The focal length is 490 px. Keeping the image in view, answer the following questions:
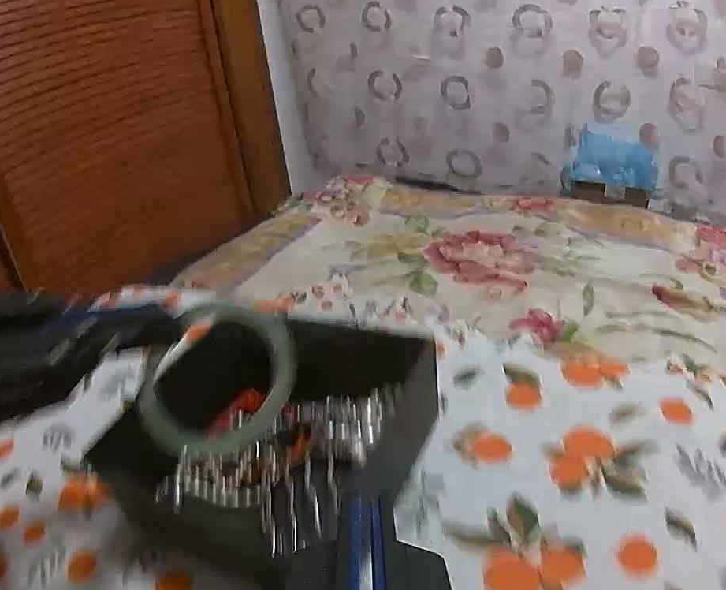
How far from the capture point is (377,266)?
108.2 centimetres

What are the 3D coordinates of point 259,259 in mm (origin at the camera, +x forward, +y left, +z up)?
(1087, 232, 85)

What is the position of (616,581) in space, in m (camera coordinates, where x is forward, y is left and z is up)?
(0.157, -0.109, -0.115)

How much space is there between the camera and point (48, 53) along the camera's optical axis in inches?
29.97

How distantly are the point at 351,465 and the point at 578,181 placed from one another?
1.76 meters

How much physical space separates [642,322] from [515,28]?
1.44 metres

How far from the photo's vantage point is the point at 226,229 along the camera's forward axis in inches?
53.32

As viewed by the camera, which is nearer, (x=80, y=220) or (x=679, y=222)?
(x=80, y=220)

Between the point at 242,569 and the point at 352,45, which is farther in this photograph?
the point at 352,45

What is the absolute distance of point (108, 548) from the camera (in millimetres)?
205

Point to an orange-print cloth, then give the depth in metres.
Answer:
[644,490], 0.194 metres

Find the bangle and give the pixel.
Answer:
(218, 383)

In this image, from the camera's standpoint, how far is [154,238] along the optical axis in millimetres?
1115

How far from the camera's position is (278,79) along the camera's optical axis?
2137mm

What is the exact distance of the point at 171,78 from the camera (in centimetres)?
108.9

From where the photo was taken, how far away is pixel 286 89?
2184 millimetres

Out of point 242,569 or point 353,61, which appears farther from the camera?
point 353,61

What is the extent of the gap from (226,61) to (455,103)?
1.05 metres

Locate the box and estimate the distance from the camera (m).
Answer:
(368, 364), 0.252 m

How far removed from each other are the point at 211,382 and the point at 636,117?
6.387 ft
